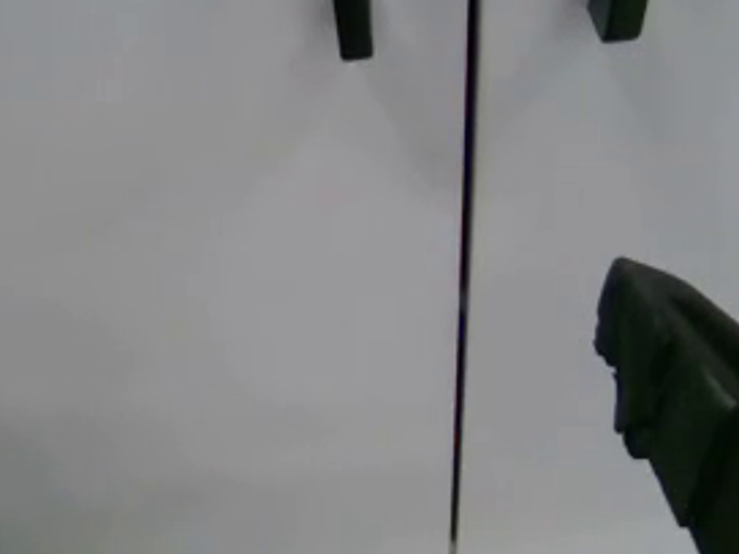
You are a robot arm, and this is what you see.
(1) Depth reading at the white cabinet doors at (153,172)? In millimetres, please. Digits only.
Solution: 350
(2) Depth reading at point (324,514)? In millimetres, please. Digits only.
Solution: 580
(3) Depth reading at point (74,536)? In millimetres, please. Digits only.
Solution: 588
